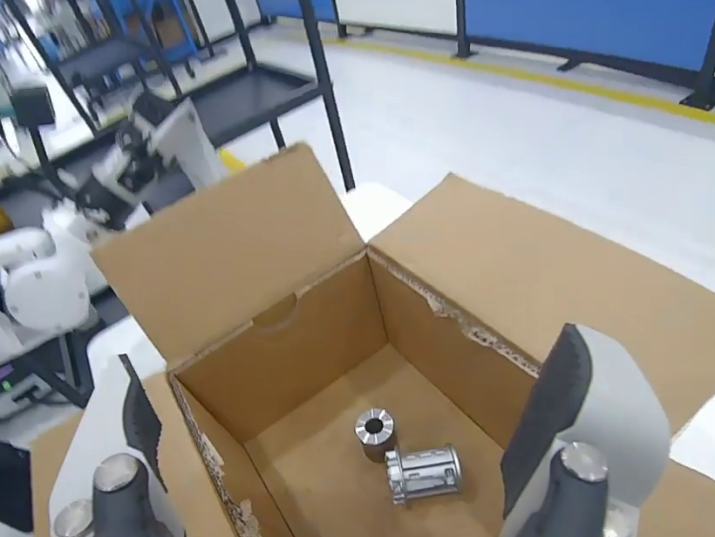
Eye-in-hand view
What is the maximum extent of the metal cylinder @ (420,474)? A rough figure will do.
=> ~0.07 m
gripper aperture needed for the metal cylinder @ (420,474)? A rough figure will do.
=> ~0.04 m
